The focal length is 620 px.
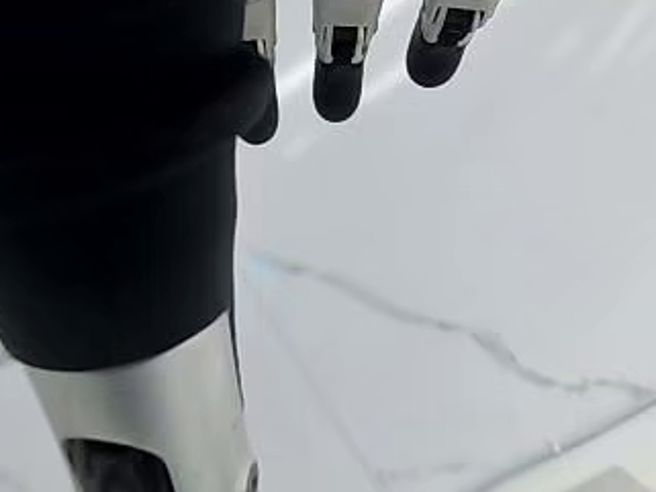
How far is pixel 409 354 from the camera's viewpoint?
20.94 inches

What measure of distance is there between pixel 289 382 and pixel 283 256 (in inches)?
4.30

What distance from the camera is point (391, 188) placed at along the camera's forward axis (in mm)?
528

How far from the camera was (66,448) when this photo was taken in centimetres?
7.2

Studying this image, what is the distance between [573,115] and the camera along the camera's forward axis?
1.784 ft

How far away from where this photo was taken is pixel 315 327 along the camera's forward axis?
1.716 feet

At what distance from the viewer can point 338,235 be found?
523 mm

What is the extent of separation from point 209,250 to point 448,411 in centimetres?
50.5

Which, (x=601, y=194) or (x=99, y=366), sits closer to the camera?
(x=99, y=366)

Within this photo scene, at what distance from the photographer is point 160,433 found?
69 millimetres

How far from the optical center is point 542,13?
1.766ft

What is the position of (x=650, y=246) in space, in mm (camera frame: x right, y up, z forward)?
(264, -3, 552)

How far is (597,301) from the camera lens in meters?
0.547

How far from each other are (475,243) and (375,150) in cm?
11.4

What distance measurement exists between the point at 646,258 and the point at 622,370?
0.315ft

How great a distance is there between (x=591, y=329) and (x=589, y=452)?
0.103 metres

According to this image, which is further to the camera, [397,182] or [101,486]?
[397,182]

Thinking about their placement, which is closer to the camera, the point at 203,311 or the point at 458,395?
the point at 203,311

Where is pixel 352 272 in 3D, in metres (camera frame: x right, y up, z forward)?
(0.020, -0.023, 0.526)

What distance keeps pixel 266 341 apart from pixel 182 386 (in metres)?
0.457

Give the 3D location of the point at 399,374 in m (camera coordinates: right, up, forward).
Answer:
(0.061, -0.111, 0.531)
